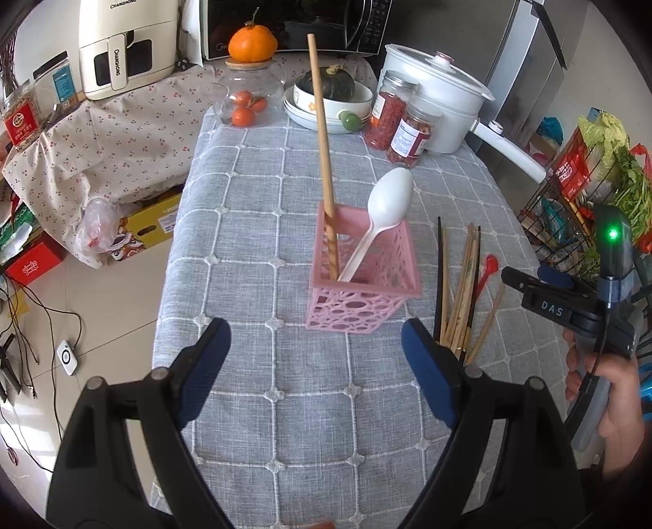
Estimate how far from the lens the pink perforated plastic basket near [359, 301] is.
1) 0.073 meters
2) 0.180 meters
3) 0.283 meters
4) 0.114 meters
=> 2) 0.180 meters
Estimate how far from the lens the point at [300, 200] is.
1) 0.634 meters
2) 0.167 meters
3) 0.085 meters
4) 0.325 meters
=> 4) 0.325 meters
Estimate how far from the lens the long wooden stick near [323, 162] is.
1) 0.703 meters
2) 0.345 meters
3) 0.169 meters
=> 3) 0.169 meters
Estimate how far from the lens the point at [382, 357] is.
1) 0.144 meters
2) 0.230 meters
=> 2) 0.230 meters
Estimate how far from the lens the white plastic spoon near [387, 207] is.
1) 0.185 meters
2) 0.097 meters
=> 1) 0.185 meters
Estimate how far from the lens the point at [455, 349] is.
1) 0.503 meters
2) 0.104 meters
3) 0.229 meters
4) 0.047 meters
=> 3) 0.229 meters
